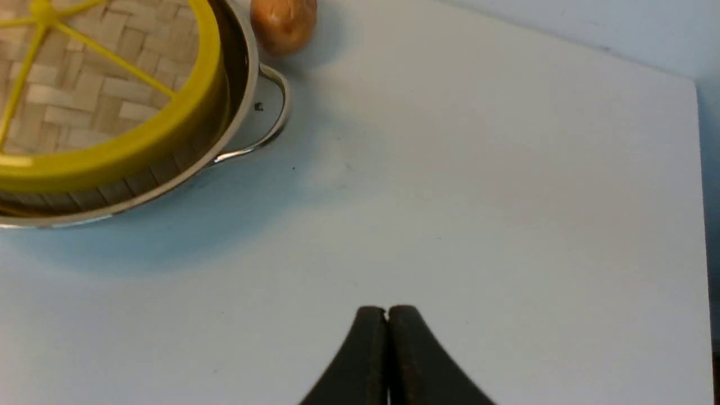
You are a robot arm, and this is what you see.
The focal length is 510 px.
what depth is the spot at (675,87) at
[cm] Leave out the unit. 56.9
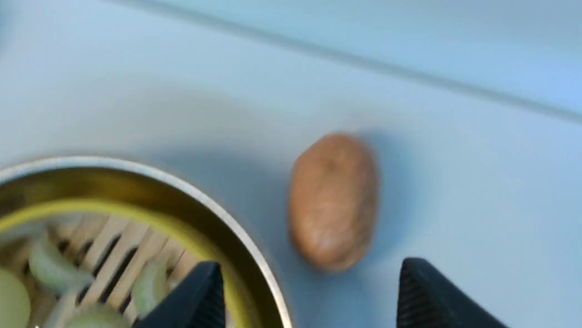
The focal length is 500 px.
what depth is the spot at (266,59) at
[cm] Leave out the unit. 41.0
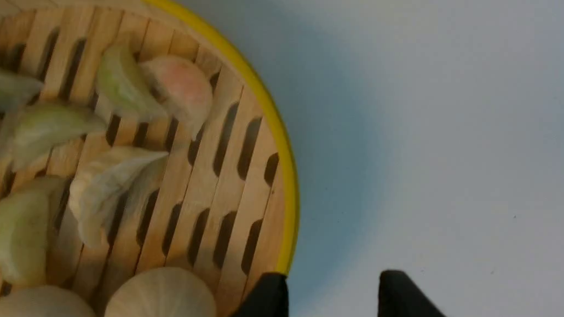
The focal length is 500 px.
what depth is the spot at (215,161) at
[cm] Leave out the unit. 27.5
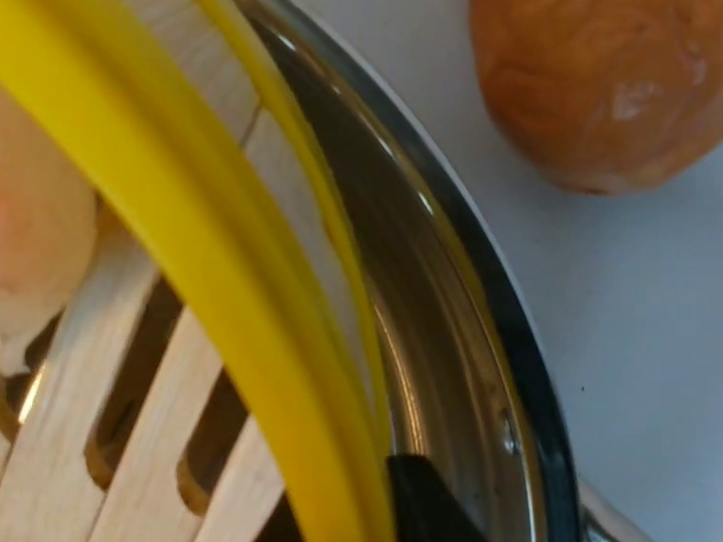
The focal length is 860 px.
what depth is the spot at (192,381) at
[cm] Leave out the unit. 11.0
